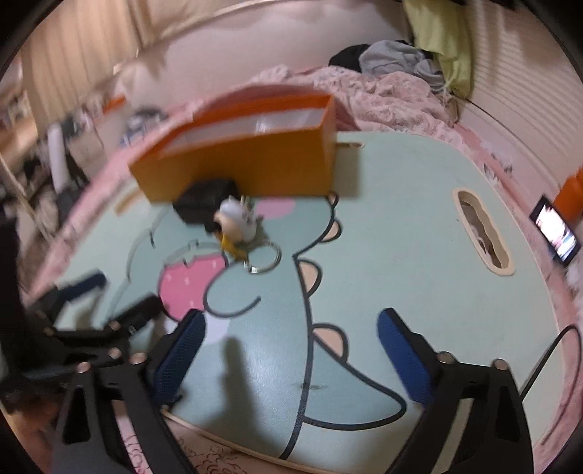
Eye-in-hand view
For the spot at pixel (447, 99) versus the spot at pixel (124, 228), closer to the camera is the spot at pixel (124, 228).
For the spot at pixel (339, 430) versus the box near (255, 160), closer to the camera is the spot at pixel (339, 430).
For the spot at pixel (294, 65) versus the spot at pixel (176, 288), closer to the camera is the spot at pixel (176, 288).
The direct distance between the box near (255, 160) and the spot at pixel (176, 288) works out to 124 millimeters.
